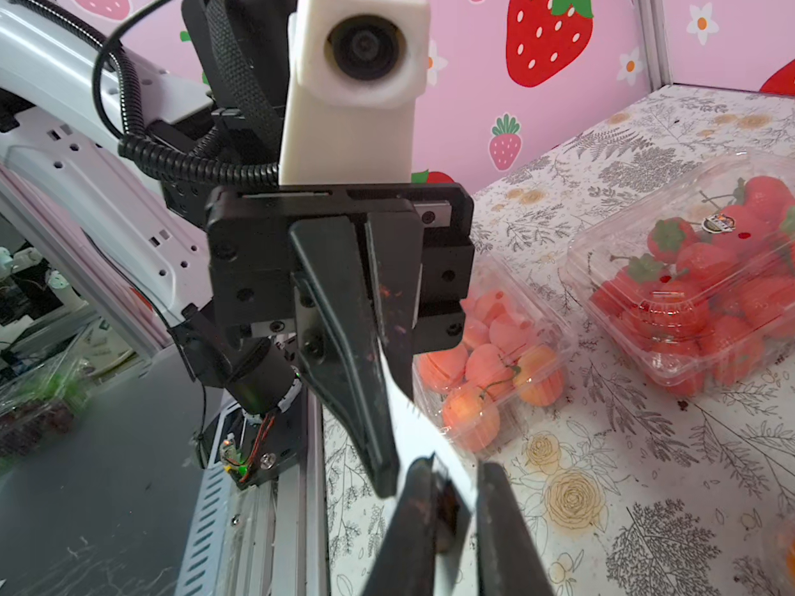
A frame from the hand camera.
Operator: How much further along its pointing direction must the tool tip go to reach the level of the small round label located at (719, 222) (centimetres)?
Robot: Approximately 24.0 cm.
Operator: right shift needed to reach the small round label located at (719, 222)? (yes/no)
Robot: Yes.
